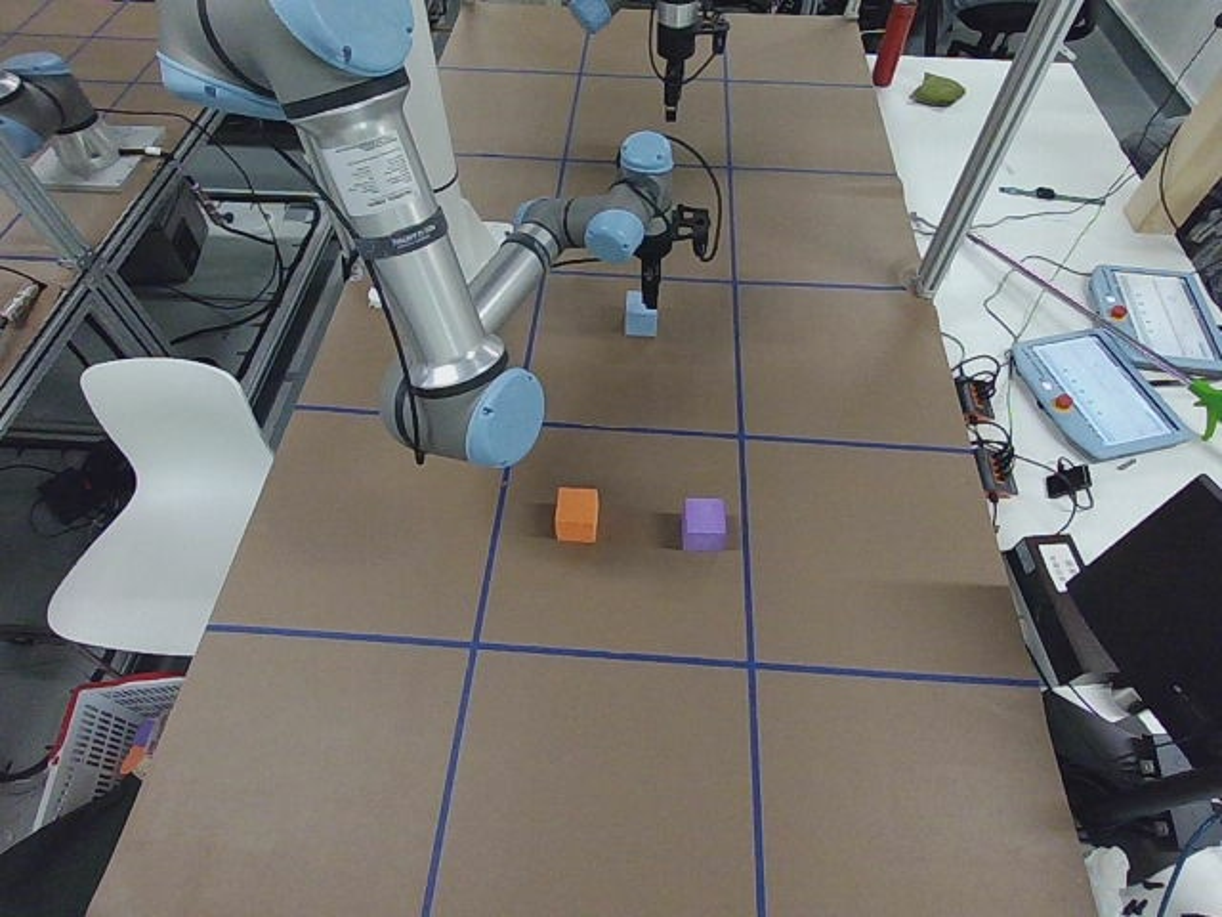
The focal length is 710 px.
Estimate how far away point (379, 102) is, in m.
0.611
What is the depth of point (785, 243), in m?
1.527
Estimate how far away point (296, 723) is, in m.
0.956
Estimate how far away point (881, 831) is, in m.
0.880
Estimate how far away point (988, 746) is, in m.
0.941
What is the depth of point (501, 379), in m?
0.774
